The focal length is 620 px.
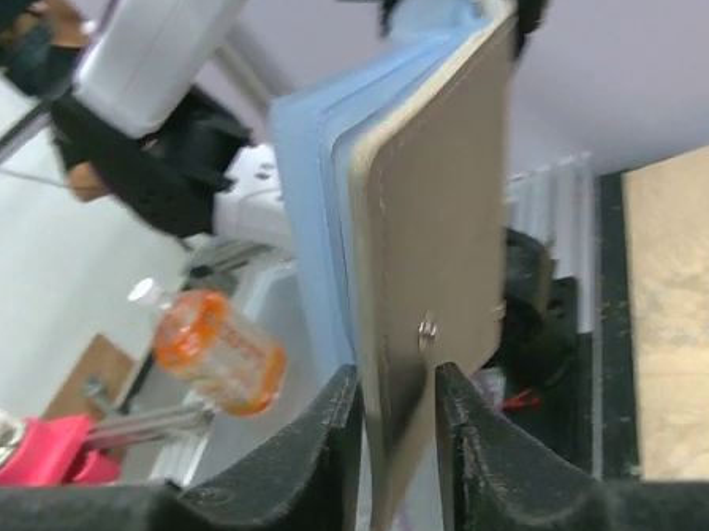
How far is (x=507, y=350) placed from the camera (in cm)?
49.2

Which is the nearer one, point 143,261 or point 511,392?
point 511,392

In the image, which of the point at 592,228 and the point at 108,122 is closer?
the point at 108,122

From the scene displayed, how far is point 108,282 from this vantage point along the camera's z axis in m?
2.864

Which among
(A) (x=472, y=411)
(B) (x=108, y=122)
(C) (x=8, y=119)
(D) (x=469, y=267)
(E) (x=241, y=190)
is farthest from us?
(C) (x=8, y=119)

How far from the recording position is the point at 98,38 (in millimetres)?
388

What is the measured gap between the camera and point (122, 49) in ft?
1.262

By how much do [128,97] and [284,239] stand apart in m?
0.141

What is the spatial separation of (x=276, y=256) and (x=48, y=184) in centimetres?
209.9

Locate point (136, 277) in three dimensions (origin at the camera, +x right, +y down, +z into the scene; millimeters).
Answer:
(-1002, 59, 2958)

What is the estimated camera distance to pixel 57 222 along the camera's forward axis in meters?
2.756

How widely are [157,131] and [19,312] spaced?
2.489m

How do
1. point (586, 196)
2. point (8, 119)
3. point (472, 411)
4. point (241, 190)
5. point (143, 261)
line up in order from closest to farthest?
point (472, 411), point (241, 190), point (586, 196), point (8, 119), point (143, 261)

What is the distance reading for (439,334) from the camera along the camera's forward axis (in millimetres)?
149

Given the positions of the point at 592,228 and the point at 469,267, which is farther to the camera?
the point at 592,228

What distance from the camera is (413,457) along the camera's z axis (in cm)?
14.4

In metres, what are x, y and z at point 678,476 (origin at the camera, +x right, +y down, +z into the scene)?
(0.233, 0.152, 0.420)

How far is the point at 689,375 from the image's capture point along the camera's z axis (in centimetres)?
46.8

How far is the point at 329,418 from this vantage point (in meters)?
0.103

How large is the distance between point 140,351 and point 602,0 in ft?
8.891

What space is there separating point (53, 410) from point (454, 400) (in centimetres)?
287.2

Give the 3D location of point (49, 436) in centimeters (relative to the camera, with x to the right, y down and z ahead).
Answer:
(-45.2, 25.6, 94.0)

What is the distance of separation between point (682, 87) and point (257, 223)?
1.541 ft
